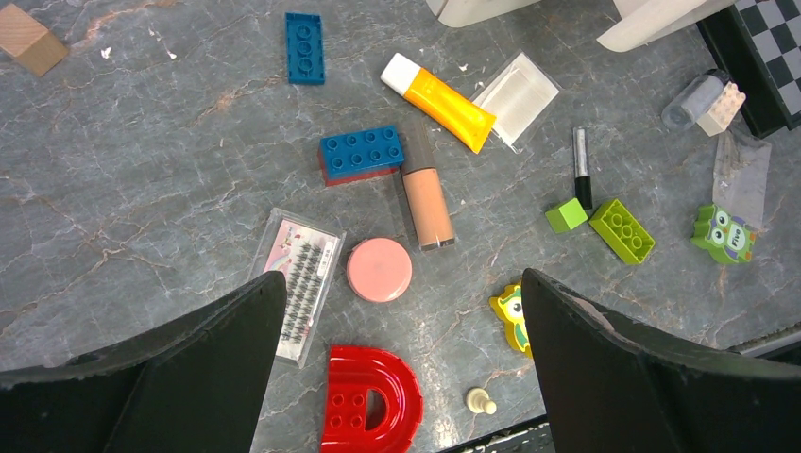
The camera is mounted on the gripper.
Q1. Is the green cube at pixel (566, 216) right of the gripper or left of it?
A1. right

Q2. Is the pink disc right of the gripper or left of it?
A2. left

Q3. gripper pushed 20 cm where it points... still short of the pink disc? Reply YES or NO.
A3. NO

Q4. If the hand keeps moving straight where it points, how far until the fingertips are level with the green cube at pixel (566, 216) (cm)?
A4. 17.7 cm

